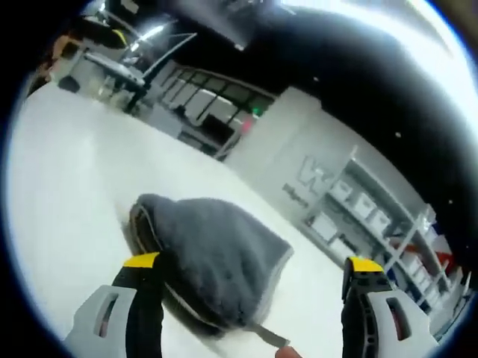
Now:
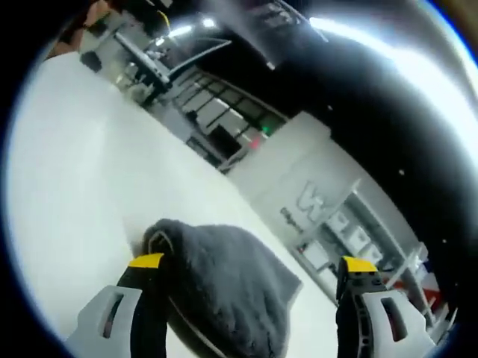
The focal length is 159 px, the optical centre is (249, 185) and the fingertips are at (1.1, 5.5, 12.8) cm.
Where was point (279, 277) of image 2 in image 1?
[265, 242]
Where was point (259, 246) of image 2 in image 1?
[243, 215]
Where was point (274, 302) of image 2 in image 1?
[252, 264]
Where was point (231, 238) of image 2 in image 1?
[210, 208]
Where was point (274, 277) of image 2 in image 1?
[258, 242]
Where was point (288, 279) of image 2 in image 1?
[274, 243]
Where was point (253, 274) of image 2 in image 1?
[231, 238]
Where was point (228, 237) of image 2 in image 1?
[207, 207]
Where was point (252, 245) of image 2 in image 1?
[234, 214]
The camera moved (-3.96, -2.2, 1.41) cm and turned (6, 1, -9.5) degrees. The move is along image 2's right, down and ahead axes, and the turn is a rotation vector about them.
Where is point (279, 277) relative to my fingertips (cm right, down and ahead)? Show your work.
In image 1: (265, 242)
Lens distortion: too large to triangulate
Depth by eye ≈ 19.1 cm
Right of the camera ≈ 4.2 cm
Down from the camera ≈ 12.7 cm
From the fingertips = (right, down, depth) − fingertips = (4.2, 12.7, 19.1) − (1.1, 5.5, 12.8) = (3.1, 7.2, 6.3) cm
Would closing now pinch that exact spot? no
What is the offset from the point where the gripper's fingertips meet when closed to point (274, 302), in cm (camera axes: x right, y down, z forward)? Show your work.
In image 1: (252, 264)
Lens distortion: too large to triangulate
Depth by eye ≈ 13.1 cm
Right of the camera ≈ 2.6 cm
Down from the camera ≈ 12.3 cm
From the fingertips = (right, down, depth) − fingertips = (2.6, 12.3, 13.1) − (1.1, 5.5, 12.8) = (1.5, 6.8, 0.3) cm
Would closing now pinch that exact spot? no
